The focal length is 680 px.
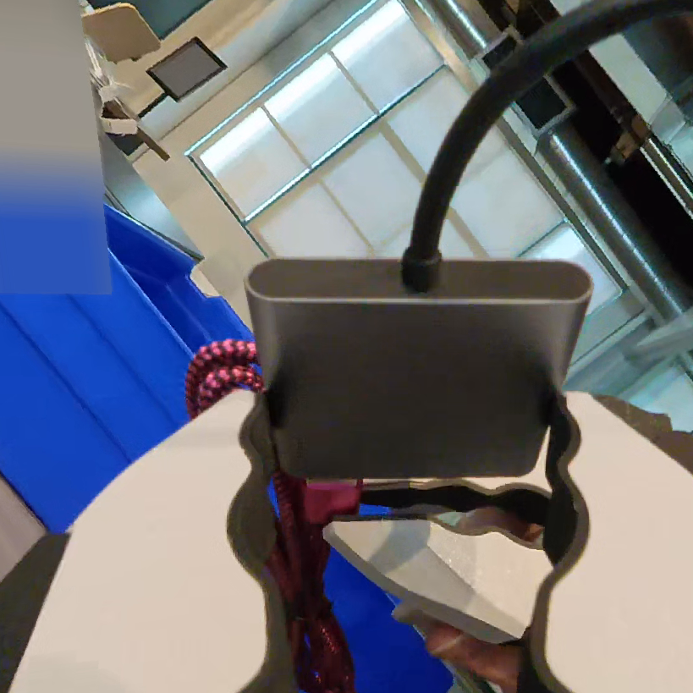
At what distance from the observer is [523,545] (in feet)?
0.558

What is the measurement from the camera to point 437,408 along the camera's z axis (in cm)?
12.8

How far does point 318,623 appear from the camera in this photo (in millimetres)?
173

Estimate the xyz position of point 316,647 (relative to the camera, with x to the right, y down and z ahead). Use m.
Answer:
(-0.008, 0.081, 0.172)

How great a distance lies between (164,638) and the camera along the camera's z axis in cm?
7.3

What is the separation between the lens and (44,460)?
306 mm

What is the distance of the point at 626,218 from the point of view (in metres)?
4.568

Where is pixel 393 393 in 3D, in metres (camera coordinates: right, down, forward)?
(0.009, 0.010, 0.127)

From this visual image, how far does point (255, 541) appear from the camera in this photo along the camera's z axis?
0.103 meters

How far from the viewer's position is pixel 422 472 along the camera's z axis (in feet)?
0.459

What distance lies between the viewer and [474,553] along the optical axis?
0.537 ft
